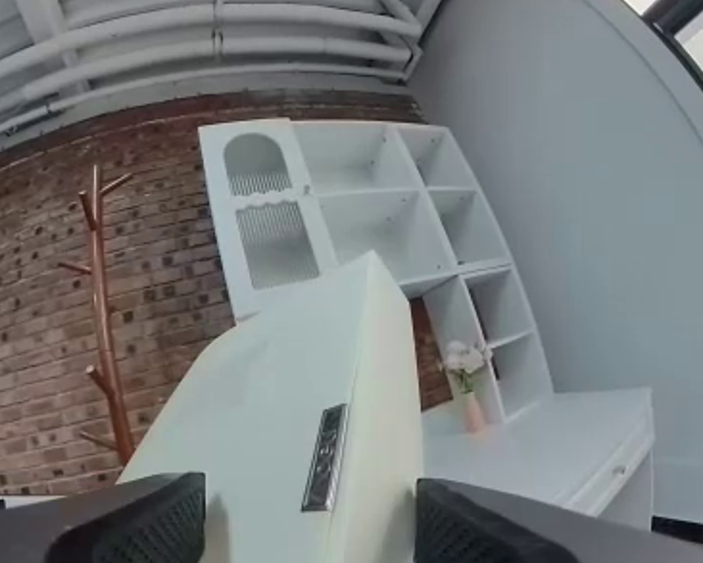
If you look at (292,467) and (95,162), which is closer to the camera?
(292,467)

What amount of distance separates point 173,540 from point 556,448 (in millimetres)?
808

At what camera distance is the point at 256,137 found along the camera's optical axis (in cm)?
90.0

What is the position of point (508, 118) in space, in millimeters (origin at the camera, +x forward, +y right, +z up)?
(1265, 735, 777)

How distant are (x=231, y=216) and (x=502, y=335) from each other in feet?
3.58

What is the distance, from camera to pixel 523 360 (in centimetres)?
105.1

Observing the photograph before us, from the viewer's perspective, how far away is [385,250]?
119.7 centimetres

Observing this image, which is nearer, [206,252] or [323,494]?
[323,494]

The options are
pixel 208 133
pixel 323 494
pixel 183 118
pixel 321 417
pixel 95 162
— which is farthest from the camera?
pixel 183 118

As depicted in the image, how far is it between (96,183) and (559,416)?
144.7 cm

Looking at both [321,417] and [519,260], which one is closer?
[321,417]

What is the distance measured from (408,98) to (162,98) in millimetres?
1443

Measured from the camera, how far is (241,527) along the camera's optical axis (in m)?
0.07

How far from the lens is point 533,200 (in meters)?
1.24

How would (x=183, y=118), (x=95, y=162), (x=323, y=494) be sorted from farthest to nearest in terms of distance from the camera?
(x=183, y=118) > (x=95, y=162) > (x=323, y=494)

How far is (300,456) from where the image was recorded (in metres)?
0.08

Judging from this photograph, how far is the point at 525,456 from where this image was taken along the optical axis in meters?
0.58

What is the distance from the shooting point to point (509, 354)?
1112mm

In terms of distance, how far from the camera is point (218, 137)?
851mm

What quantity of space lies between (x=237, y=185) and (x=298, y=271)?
325 mm

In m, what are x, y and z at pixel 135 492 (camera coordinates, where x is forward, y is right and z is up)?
(0.049, -0.054, -0.052)

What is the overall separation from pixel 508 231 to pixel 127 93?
2.00 meters

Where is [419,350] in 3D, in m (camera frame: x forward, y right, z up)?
(1.179, 0.287, -0.279)
